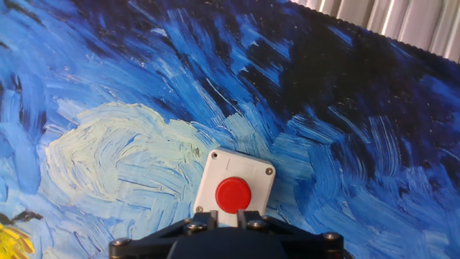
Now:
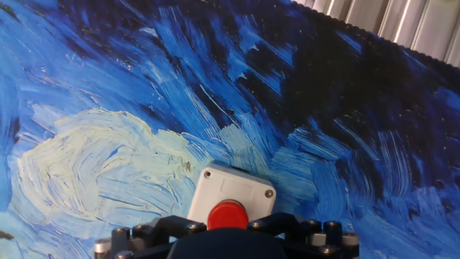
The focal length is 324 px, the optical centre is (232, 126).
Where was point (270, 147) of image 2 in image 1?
[271, 133]
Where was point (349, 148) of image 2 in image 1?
[343, 132]
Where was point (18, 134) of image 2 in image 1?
[45, 126]
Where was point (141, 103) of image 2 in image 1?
[154, 96]
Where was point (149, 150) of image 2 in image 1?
[162, 137]
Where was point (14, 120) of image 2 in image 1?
[42, 114]
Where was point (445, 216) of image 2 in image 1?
[432, 194]
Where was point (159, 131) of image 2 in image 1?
[171, 120]
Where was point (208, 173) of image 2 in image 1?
[215, 154]
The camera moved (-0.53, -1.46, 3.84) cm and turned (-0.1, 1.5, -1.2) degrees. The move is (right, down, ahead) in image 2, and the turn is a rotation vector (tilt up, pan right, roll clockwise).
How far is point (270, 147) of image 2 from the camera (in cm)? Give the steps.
Same point in image 1: (271, 133)
Lens distortion: small
With the camera's turn undone = (271, 133) rotated by (0.1, -1.5, 1.2) degrees = (262, 133)
Parallax in y = 133 − 147 = -14 px
Pixels from centre = 133 − 126 = 7 px
Depth = (focal length × move down − pixels from centre × move ahead) / parallax = (324 × (-1.46) − 7 × 3.84) / (-14) = (-473.04 − 26.88) / (-14) = -499.92 / (-14) = 35.7 cm
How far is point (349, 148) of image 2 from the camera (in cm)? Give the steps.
Same point in image 1: (343, 132)
Lens distortion: small
With the camera's turn undone = (343, 132) rotated by (0.1, -1.5, 1.2) degrees = (333, 134)
Parallax in x = 333 − 349 = -16 px
Pixels from centre = 333 − 232 = 101 px
Depth = (focal length × move right − pixels from centre × move ahead) / parallax = (324 × (-0.53) − 101 × 3.84) / (-16) = (-171.72 − 387.84) / (-16) = -559.56 / (-16) = 35.0 cm
